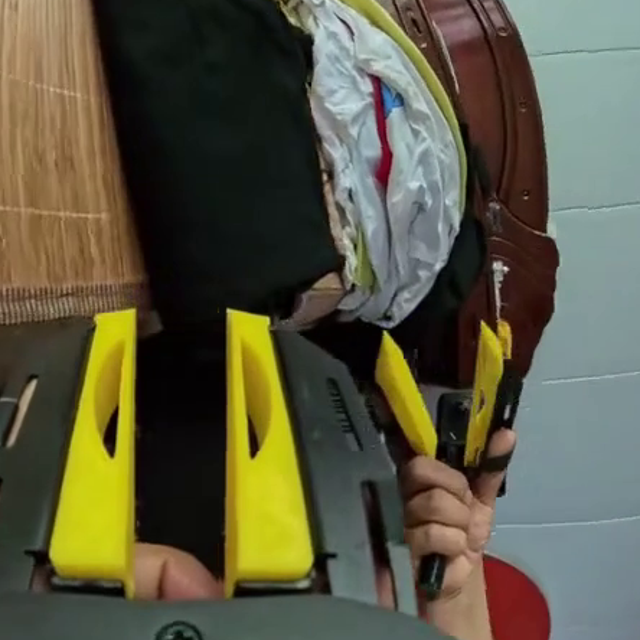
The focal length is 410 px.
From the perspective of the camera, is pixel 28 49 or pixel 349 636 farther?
pixel 28 49

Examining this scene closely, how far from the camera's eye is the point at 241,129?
0.312 meters

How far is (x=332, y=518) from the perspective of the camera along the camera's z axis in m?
0.072

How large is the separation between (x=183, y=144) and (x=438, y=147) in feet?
2.243

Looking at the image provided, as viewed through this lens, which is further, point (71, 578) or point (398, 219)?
point (398, 219)

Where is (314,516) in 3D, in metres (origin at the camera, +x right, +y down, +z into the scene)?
(0.001, 0.036, 0.072)

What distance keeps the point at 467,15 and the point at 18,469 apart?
1.971m

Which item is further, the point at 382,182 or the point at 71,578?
the point at 382,182

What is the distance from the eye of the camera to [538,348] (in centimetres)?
162.2

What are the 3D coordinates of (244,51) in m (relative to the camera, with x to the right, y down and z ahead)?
(-0.053, -0.249, 0.329)

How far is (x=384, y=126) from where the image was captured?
0.735 metres

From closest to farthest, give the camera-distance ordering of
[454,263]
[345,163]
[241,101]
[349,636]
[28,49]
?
1. [349,636]
2. [28,49]
3. [241,101]
4. [345,163]
5. [454,263]

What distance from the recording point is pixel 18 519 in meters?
0.052

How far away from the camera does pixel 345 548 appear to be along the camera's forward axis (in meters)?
0.068

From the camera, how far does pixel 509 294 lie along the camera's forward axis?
4.966ft

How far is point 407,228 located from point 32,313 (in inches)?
29.51

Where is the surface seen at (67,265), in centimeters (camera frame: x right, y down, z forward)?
(-12.5, -2.9, 17.6)

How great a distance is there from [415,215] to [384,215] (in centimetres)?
7.1

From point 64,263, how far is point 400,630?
203 millimetres

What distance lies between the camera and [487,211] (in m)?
1.463

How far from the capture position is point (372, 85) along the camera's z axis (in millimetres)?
722

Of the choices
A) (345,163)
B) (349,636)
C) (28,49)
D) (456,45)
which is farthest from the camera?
(456,45)

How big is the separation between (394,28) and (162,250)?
2.700 ft
